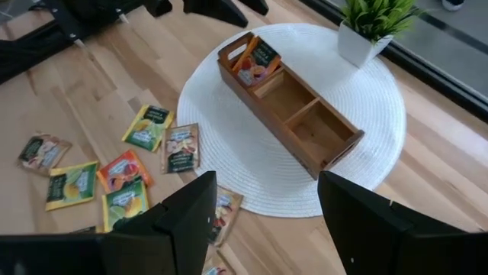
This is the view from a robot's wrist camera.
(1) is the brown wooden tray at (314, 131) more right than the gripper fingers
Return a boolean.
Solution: True
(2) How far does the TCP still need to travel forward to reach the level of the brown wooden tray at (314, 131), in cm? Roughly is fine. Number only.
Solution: 26
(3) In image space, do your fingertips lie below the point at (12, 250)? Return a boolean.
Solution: False
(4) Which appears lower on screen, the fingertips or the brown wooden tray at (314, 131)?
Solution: The fingertips
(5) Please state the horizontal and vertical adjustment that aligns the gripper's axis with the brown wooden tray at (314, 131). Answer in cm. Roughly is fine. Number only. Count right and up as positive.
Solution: (9, -7)
